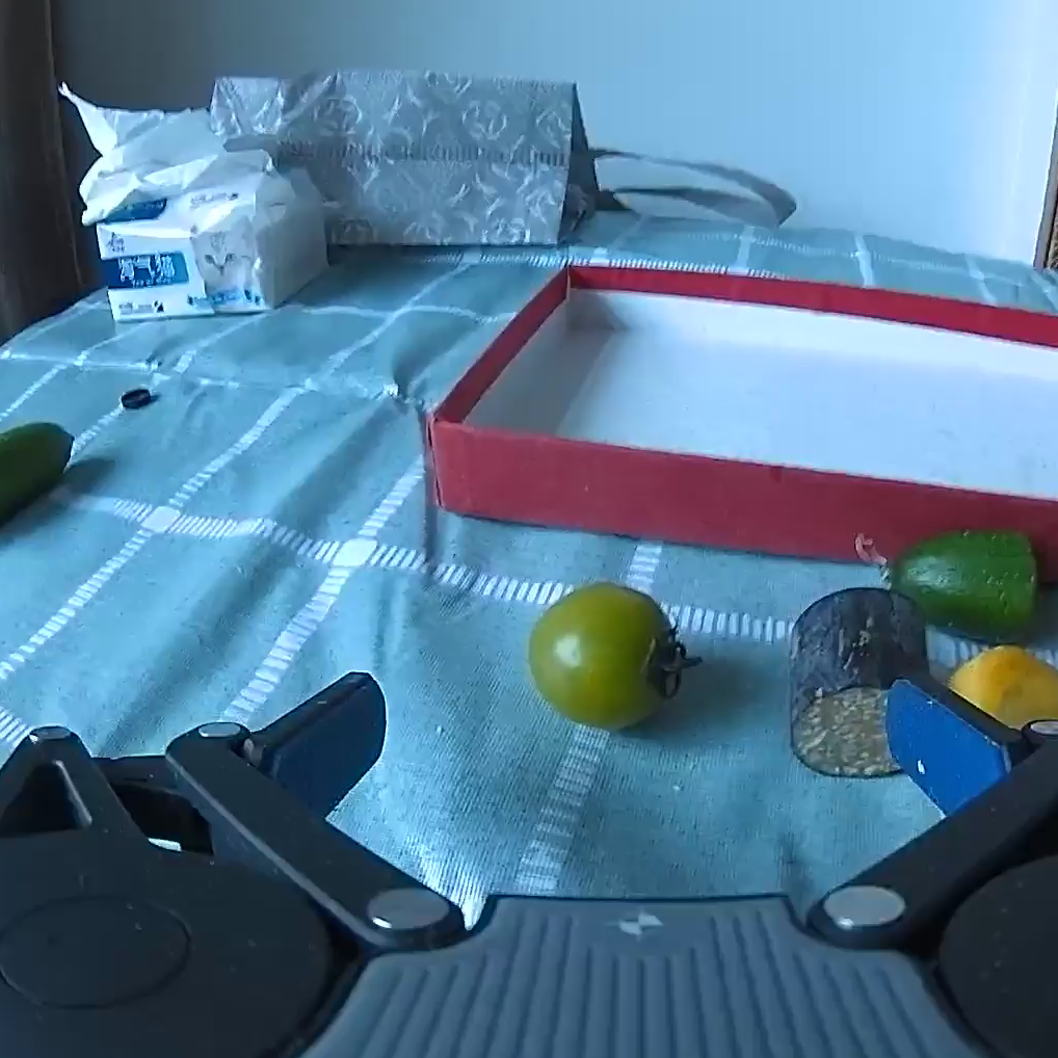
Q: If I'm looking through this camera, how far away is the tissue pack?
A: 39.2cm
Q: From the camera's point of view, which is nearer: the green tomato or the grey patterned bag?
A: The green tomato
Q: Which of the dark sugarcane stub and the shallow red box is at the greater distance from the camera?
A: The shallow red box
Q: What's the grasp width for the green tomato?
A: 3.5cm
